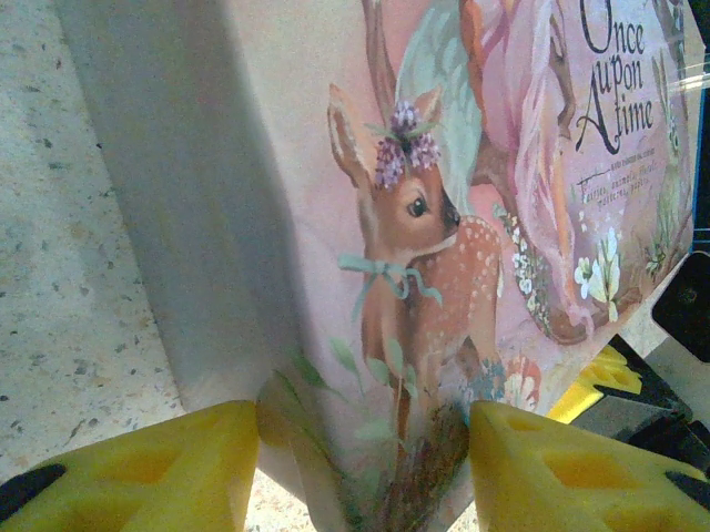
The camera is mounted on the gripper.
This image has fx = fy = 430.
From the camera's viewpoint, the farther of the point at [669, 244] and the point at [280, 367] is the point at [669, 244].
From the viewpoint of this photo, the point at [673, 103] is 0.19 m away.
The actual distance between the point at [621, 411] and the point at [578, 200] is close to 0.10 m.
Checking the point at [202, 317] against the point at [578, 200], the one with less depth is the point at [202, 317].
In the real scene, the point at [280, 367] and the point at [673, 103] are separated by 0.22 m, point to point.
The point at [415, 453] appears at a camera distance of 0.08 m.
